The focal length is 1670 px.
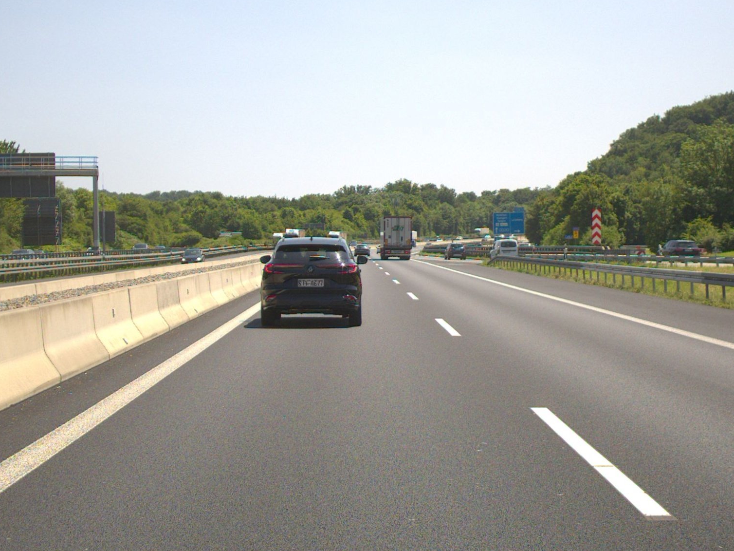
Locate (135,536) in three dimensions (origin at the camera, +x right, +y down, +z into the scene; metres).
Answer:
(-1.18, 1.32, 8.51)

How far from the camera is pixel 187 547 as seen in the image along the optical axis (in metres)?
8.29

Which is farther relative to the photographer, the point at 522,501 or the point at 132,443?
the point at 132,443

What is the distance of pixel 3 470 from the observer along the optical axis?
35.6ft

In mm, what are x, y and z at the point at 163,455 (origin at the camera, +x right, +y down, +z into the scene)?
(-1439, 1263, 11787)

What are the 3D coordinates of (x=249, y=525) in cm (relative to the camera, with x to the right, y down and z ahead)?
(-62, 132, 887)

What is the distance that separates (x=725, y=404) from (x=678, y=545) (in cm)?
735

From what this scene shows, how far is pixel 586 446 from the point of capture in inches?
484

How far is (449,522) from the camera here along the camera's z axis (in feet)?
29.6

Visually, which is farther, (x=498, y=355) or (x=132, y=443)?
(x=498, y=355)

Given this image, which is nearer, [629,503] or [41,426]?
[629,503]

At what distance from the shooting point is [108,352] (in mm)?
20155

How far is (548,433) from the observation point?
12.9 meters

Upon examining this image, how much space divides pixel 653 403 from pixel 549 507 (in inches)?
246

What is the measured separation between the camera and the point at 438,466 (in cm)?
1115

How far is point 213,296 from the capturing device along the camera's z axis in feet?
116

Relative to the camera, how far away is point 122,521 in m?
8.94

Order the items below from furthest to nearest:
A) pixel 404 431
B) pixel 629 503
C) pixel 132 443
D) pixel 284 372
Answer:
pixel 284 372, pixel 404 431, pixel 132 443, pixel 629 503

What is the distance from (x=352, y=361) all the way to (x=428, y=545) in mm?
12316

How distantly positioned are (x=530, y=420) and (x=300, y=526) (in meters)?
5.73

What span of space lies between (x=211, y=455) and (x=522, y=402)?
456 centimetres

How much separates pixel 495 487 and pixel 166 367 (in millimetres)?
9753

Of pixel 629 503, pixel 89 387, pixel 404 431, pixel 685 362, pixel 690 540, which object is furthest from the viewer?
pixel 685 362
